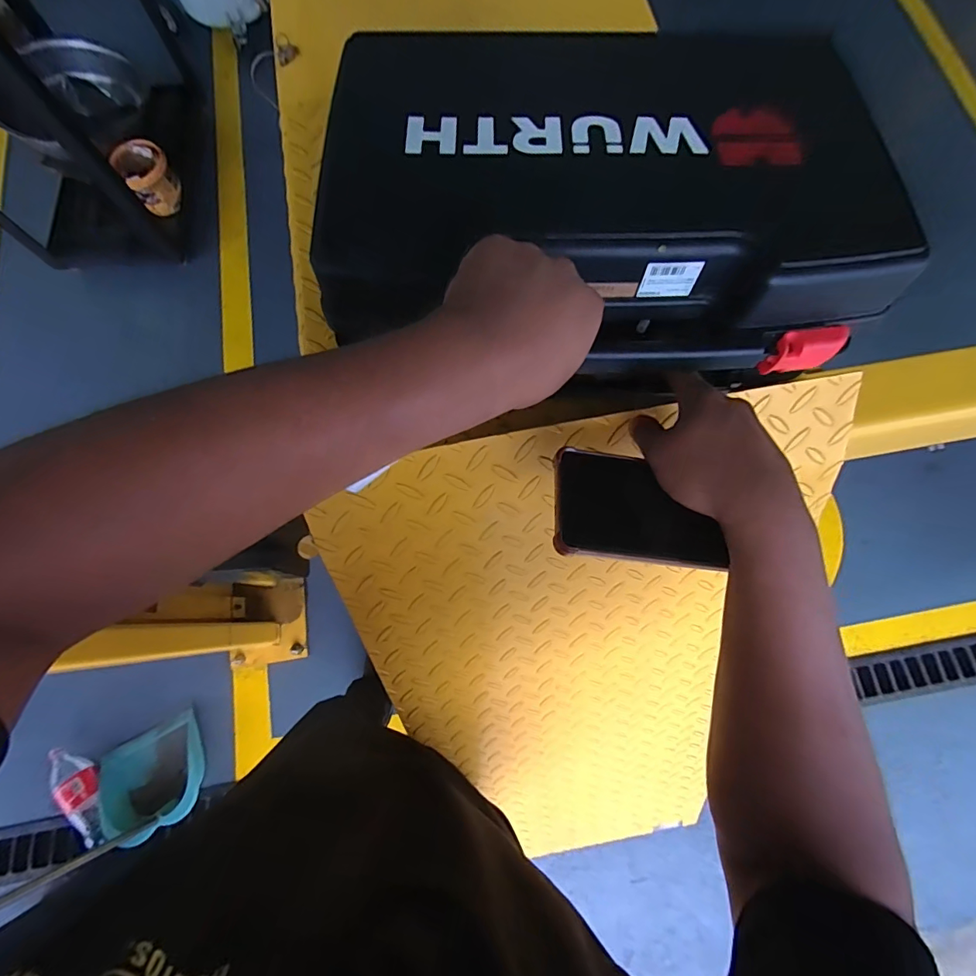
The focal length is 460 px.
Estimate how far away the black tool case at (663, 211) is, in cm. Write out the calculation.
Opposite edges: (312, 219), (921, 223)
Real size ~ 47.9 cm
Apparent size = sqrt((921 - 312)**2 + (223 - 219)**2) = 609 px
Depth = focal length * real size / apparent size = 460 * 47.9 / 609 = 36.2 cm
